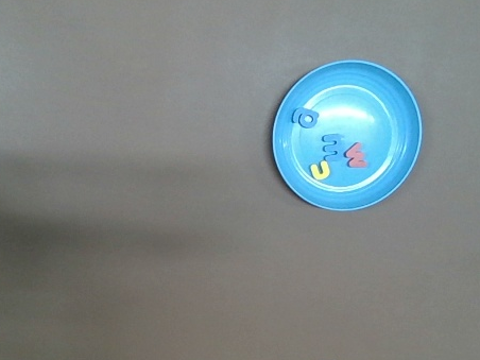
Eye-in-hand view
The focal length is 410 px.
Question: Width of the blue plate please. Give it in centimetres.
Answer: 19.4

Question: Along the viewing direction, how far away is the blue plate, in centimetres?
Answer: 55.5

